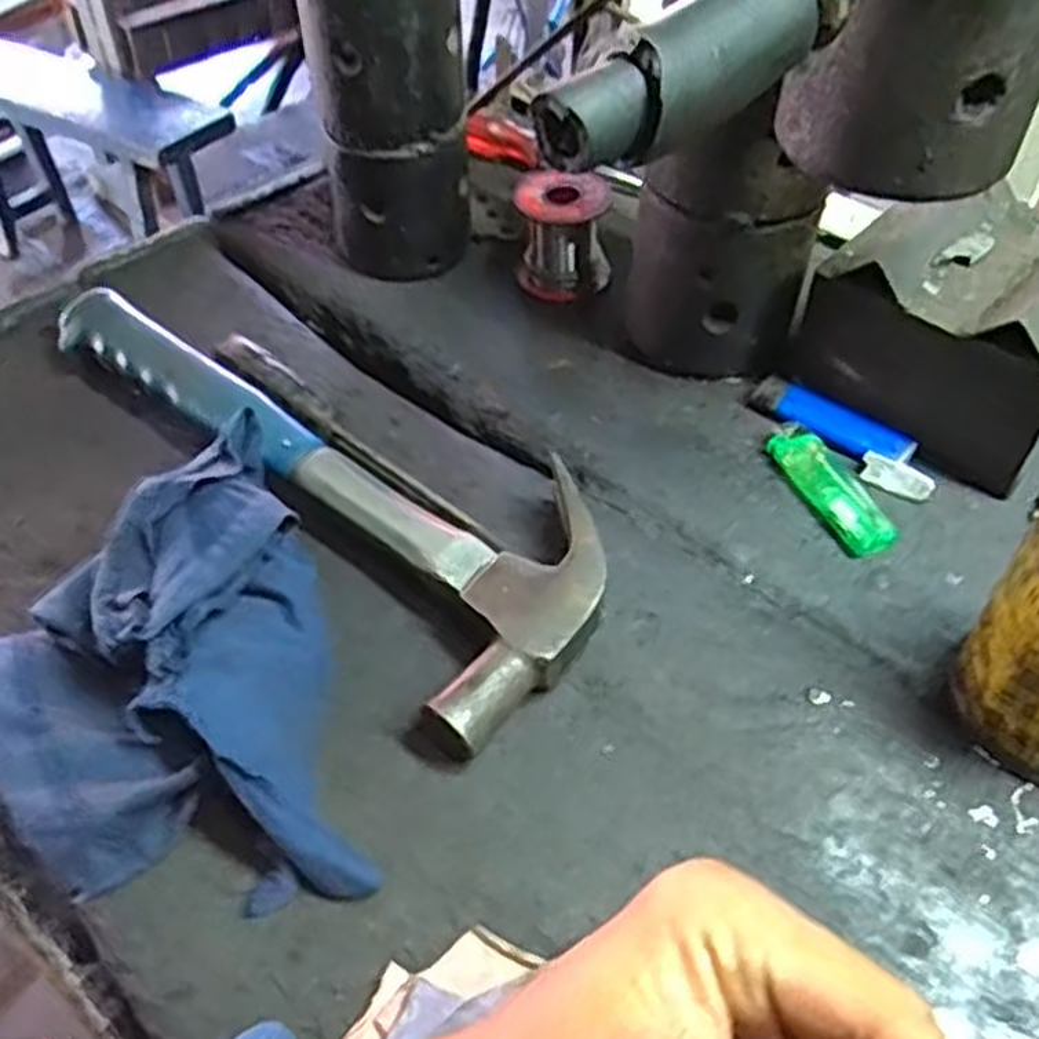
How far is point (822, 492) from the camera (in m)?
0.448
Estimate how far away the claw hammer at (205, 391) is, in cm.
46.8
